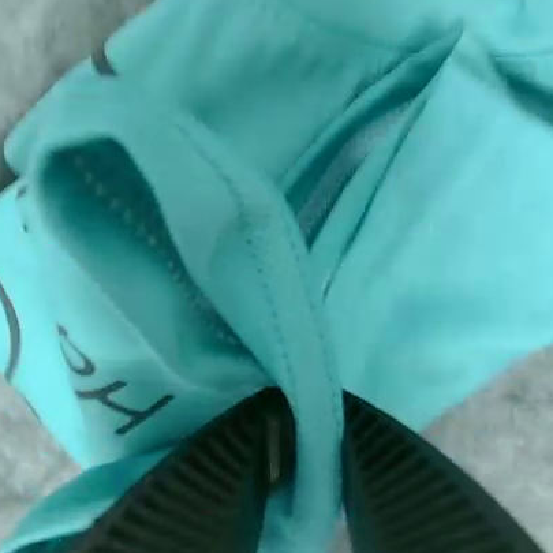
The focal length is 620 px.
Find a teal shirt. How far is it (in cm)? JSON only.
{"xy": [374, 183], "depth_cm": 14.5}
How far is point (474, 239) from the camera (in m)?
0.148
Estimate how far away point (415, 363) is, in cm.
16.4
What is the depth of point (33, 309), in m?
0.154
